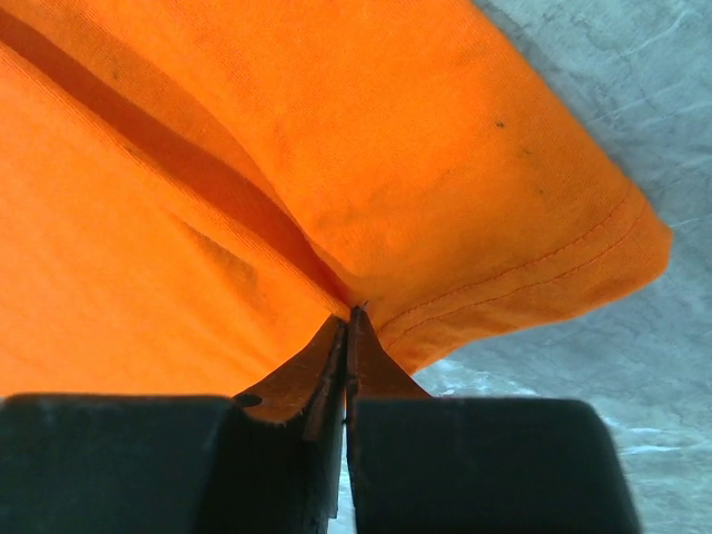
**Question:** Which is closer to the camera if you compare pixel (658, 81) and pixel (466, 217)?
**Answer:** pixel (658, 81)

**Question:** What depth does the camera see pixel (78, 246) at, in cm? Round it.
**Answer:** 17

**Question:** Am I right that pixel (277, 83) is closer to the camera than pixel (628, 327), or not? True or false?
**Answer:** True.

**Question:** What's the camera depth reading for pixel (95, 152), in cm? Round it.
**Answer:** 13

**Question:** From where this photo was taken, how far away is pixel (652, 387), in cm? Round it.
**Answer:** 16

